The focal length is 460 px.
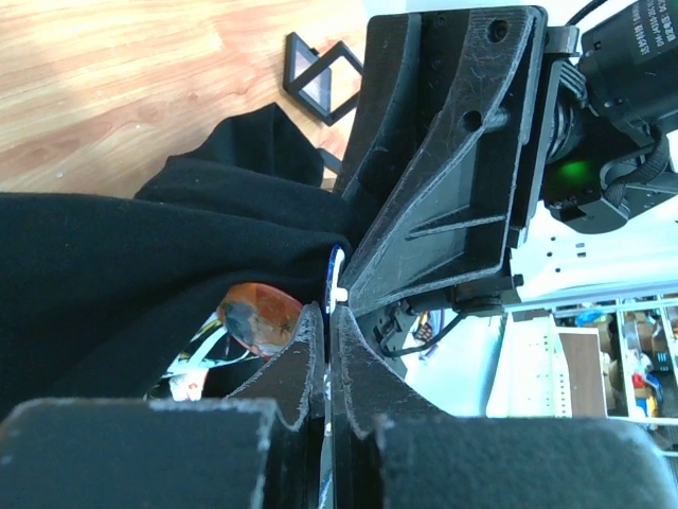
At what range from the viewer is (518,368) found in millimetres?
907

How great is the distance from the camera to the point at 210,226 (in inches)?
6.00

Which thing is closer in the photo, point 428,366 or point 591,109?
point 591,109

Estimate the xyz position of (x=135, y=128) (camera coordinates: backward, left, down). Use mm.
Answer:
(-307, 138, -85)

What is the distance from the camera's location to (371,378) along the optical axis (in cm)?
8.6

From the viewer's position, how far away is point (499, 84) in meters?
0.157

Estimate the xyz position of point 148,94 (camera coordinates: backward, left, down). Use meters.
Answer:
(-0.321, 0.134, -0.113)

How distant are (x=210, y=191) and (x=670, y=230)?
444mm

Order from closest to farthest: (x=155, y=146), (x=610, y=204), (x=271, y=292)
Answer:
(x=271, y=292), (x=610, y=204), (x=155, y=146)

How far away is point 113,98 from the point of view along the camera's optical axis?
29.7 centimetres

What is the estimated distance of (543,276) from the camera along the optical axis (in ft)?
1.554

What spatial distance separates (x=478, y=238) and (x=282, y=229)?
0.083m

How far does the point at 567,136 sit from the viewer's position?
0.767 ft

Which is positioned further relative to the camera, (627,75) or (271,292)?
(627,75)

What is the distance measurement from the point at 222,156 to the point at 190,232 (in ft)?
0.635

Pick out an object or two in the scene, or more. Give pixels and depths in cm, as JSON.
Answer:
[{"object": "brooch", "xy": [337, 274], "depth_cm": 15.6}, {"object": "shirt", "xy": [36, 276], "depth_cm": 15.1}]

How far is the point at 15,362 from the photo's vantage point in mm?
163

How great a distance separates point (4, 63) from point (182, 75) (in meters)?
0.127
